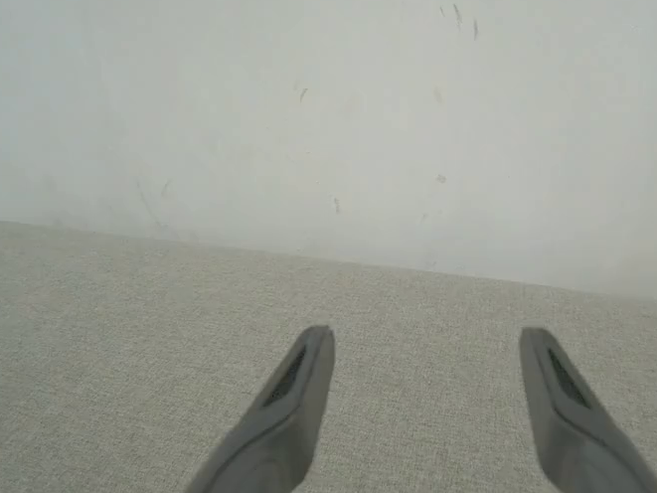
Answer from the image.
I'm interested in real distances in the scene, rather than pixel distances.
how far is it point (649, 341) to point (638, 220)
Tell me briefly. Approximately 21.2 cm.
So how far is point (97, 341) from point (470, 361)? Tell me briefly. Approximately 25.3 cm.
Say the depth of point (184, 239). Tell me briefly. 72.7 cm or so.
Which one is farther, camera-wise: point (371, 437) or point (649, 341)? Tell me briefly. That's point (649, 341).
